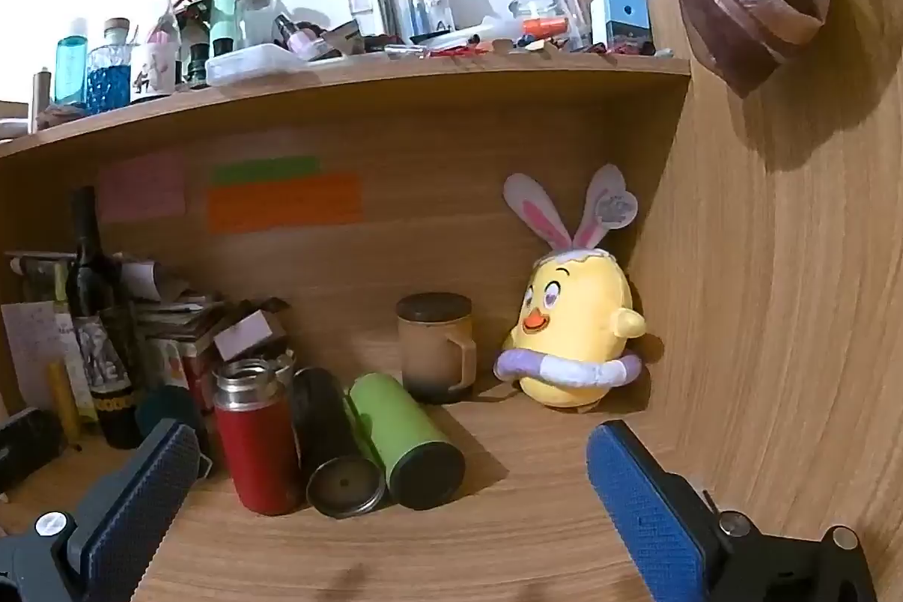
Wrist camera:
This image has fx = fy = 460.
In standard image pixel coordinates, would the check x(the red cylindrical metal cup at (251, 398)) < x(the green cup at (426, 469)) pass? Answer: yes
If a spotlight sweeping sideways lit the red cylindrical metal cup at (251, 398) first and then the wine bottle at (101, 314), which way was it moving, left or right? Answer: left
Along the camera's left-right direction, which way would the wine bottle at (101, 314) have to move to get closer to the green cup at (426, 469): left or right? Answer: right
If the robot collected items in top-down order as shown in the photo, which of the green cup at (426, 469) or the wine bottle at (101, 314) would be collected earlier? Answer: the wine bottle
If the robot must leave behind whichever item appears nearer the top of the photo, which of the green cup at (426, 469) or the wine bottle at (101, 314) does it take? Answer: the green cup
